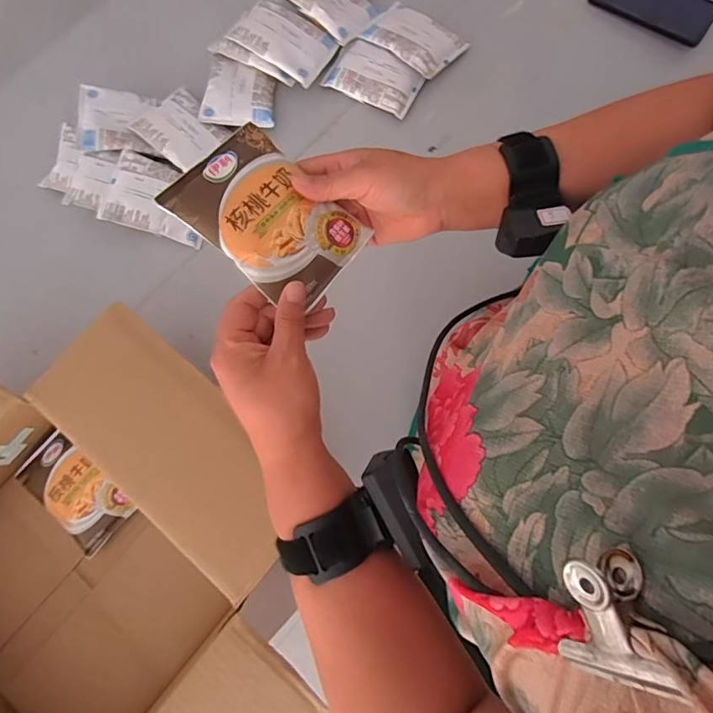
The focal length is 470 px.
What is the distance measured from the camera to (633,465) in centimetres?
18.7

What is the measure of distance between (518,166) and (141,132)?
509 millimetres

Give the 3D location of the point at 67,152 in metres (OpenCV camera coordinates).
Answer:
(-0.385, -0.276, 0.608)

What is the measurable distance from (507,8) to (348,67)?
10.08 inches

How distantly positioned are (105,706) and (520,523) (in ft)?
1.853

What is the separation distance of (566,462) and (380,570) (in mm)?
155

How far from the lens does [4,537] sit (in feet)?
1.895

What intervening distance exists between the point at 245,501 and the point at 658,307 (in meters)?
0.400

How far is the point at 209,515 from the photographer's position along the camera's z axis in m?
0.474

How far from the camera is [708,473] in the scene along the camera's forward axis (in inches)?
6.54

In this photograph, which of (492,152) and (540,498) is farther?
(492,152)

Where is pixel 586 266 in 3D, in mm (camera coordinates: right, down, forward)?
(121, -49, 242)

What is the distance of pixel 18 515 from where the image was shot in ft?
1.918

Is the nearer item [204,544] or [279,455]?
[279,455]

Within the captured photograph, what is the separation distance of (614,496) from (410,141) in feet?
1.836

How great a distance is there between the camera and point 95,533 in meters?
0.557

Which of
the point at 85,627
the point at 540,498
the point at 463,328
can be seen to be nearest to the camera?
the point at 540,498

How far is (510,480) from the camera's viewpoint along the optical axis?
0.217m

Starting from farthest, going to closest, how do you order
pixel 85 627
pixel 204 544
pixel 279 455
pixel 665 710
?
pixel 85 627, pixel 204 544, pixel 279 455, pixel 665 710

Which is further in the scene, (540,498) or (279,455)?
(279,455)

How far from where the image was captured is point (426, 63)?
1.961 ft

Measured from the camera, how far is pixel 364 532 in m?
0.314

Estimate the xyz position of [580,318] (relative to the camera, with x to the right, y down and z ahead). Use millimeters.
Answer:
(111, -20, 233)
